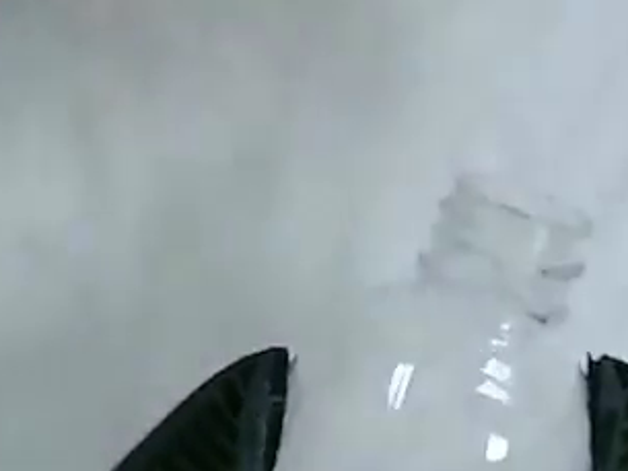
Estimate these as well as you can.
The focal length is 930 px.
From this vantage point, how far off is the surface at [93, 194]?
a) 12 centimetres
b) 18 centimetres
b)
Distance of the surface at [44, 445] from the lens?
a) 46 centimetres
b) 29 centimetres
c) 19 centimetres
c)
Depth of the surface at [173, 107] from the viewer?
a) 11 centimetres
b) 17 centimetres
b)
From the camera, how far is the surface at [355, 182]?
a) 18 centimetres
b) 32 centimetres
a)
